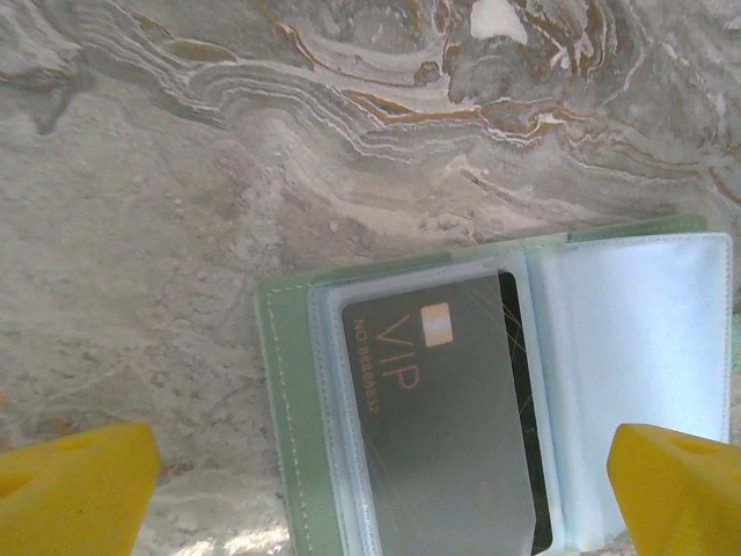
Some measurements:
### How far away from the viewer does the card holder at pixel (290, 382) sit? Use a full sentence.
The card holder at pixel (290, 382) sits 0.123 m from the camera.

### How far back from the lens is the black VIP credit card at pixel (446, 428)? Use a full sentence.
The range from the camera to the black VIP credit card at pixel (446, 428) is 0.126 m.

### Could you work out how far sideways the hand must move to line up with the card holder at pixel (290, 382)? Use a full sentence.
The TCP must translate sideways to align with the card holder at pixel (290, 382), by 0.025 m left.

### Measure the sideways offset of the black VIP credit card at pixel (446, 428) from the jaws. Use a full sentence.
The left/right gap between the gripper fingers and the black VIP credit card at pixel (446, 428) measures 0.018 m right.

